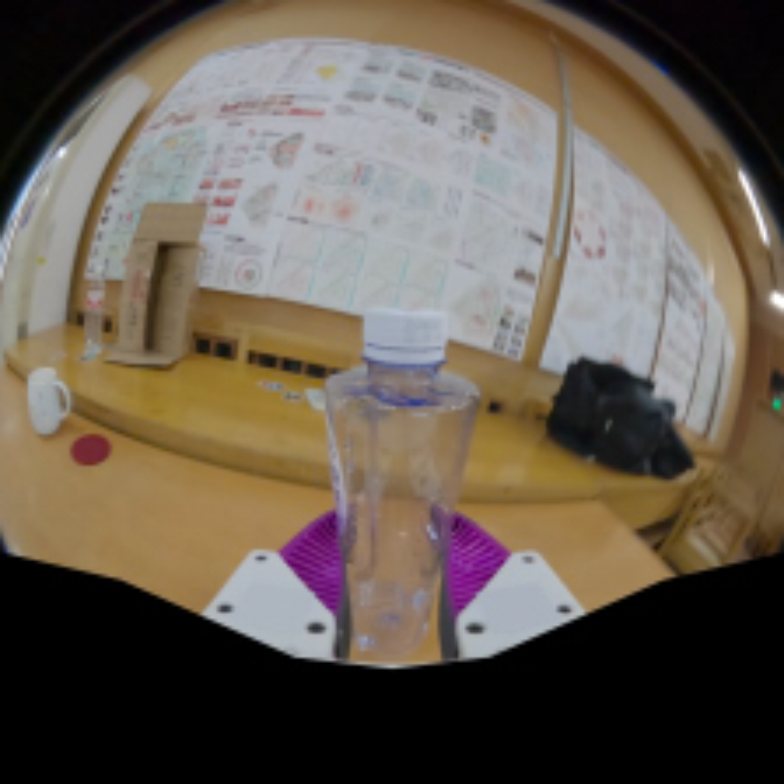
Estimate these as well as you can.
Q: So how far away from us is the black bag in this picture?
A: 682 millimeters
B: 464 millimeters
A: A
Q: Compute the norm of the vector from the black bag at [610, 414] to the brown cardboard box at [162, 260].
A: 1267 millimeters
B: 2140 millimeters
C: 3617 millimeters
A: A
